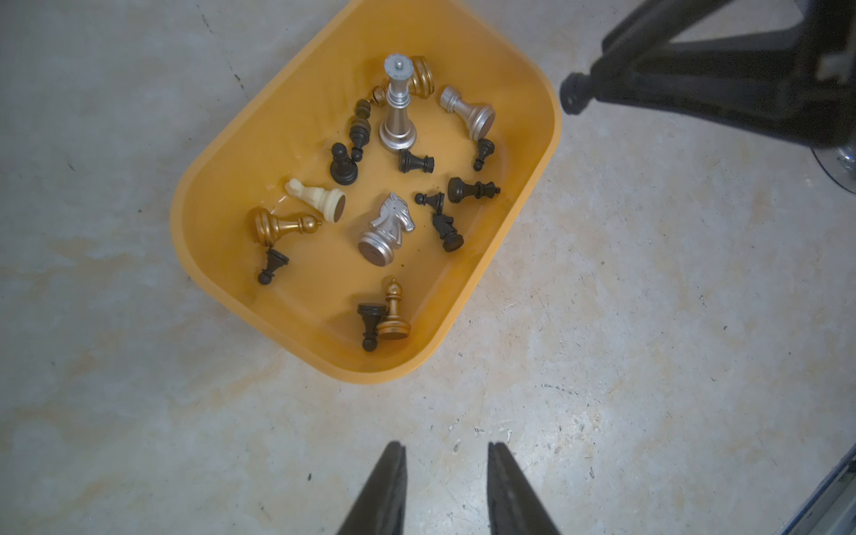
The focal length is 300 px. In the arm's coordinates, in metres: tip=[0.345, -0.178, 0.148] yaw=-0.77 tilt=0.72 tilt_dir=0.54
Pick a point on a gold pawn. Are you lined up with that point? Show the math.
Gold pawn: at (393, 329)
Going straight down, the gripper lands at: (396, 391)
Error right in the picture ≈ -0.004 m
Error up in the picture ≈ 0.040 m
Picture right, in the arm's axes = (cos(yaw), sin(yaw)) = (cos(-0.77), sin(-0.77)) = (0.718, -0.696)
Picture up, in the arm's axes = (-sin(yaw), cos(yaw)) = (0.696, 0.718)
Move = error right × picture right + error up × picture up = -0.004 × (0.718, -0.696) + 0.040 × (0.696, 0.718) = (0.025, 0.032) m
Goal = tip + move = (0.345, -0.178) + (0.025, 0.032) = (0.370, -0.146) m
Distance to move = √(0.025² + 0.032²) = 0.041 m
Lined up (within 0.02 m)? 0.041 ≥ 0.02, so no
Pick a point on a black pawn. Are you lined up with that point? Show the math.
Black pawn: at (277, 259)
Going straight down, the gripper lands at: (396, 391)
Error right in the picture ≈ -0.086 m
Error up in the picture ≈ 0.086 m
Picture right, in the arm's axes = (cos(yaw), sin(yaw)) = (cos(-0.77), sin(-0.77)) = (0.718, -0.696)
Picture up, in the arm's axes = (-sin(yaw), cos(yaw)) = (0.696, 0.718)
Move = error right × picture right + error up × picture up = -0.086 × (0.718, -0.696) + 0.086 × (0.696, 0.718) = (-0.002, 0.122) m
Goal = tip + move = (0.345, -0.178) + (-0.002, 0.122) = (0.343, -0.056) m
Distance to move = √((-0.002)² + 0.122²) = 0.122 m
Lined up (within 0.02 m)? 0.122 ≥ 0.02, so no
